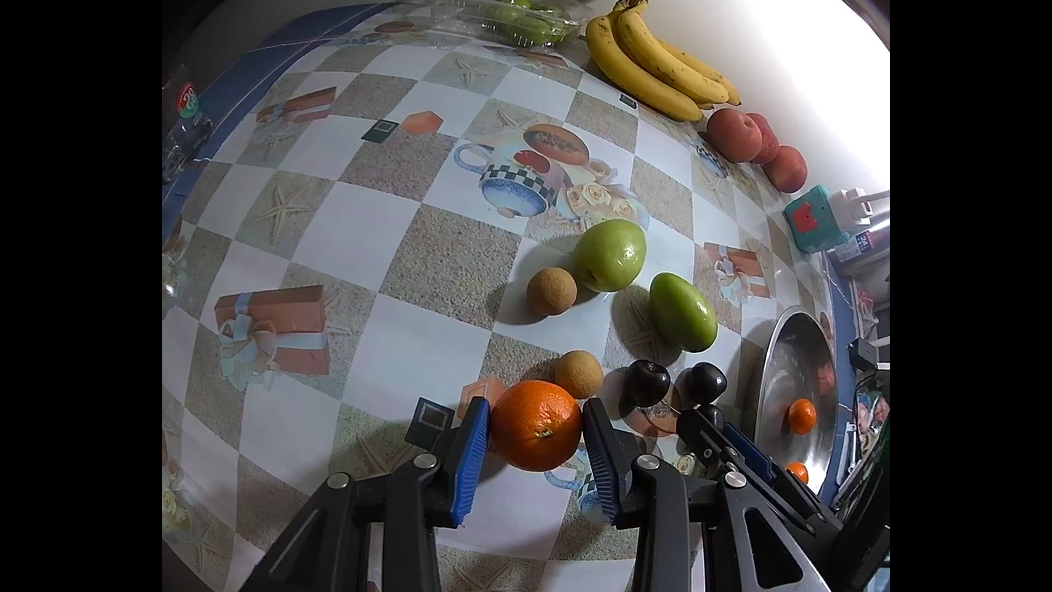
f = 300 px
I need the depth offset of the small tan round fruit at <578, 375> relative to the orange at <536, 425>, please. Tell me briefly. Estimated 3.7 centimeters.
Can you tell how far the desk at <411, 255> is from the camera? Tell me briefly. 16.0 centimeters, roughly.
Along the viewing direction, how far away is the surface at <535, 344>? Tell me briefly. Roughly 16.3 centimeters from the viewpoint.
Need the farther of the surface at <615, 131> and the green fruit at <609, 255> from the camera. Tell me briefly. I think the surface at <615, 131>.
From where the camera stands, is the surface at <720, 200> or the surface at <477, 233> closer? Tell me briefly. The closer one is the surface at <477, 233>.
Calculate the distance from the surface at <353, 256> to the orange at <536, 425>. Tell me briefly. Best guess: 13.4 centimeters.
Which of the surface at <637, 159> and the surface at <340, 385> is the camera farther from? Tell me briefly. The surface at <637, 159> is more distant.
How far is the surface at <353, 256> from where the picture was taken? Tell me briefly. About 15.1 centimeters.
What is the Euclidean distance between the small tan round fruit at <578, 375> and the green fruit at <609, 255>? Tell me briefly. roughly 6.4 centimeters
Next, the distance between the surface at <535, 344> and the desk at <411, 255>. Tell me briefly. About 8.6 centimeters, straight-line.
